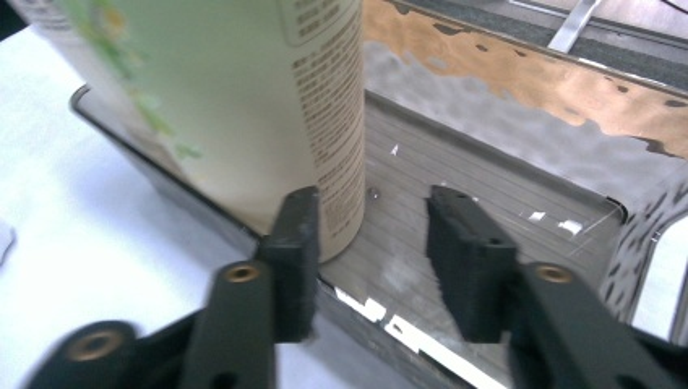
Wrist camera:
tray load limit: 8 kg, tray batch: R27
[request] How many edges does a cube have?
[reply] 12 edges
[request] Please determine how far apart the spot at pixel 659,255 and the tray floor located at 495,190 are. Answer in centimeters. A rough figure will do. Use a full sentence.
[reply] A string stretched from the spot at pixel 659,255 to the tray floor located at 495,190 would measure 9 centimeters.
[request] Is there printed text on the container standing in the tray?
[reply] Yes, there are lines of small print on its side.
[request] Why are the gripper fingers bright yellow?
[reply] They aren't yellow, the gripper fingers are black.
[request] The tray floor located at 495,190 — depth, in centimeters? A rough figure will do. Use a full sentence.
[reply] From the viewpoint of this photo, the tray floor located at 495,190 is 21 centimeters away.
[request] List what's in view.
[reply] gripper fingers, pale containers with printing, grey tray, white surface
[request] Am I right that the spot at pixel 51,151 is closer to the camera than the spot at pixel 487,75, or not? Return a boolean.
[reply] False
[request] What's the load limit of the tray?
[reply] The tray's load limit is 8 kg.
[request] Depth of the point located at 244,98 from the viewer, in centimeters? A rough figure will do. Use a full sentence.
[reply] The camera sees the point located at 244,98 at a depth of 9 centimeters.
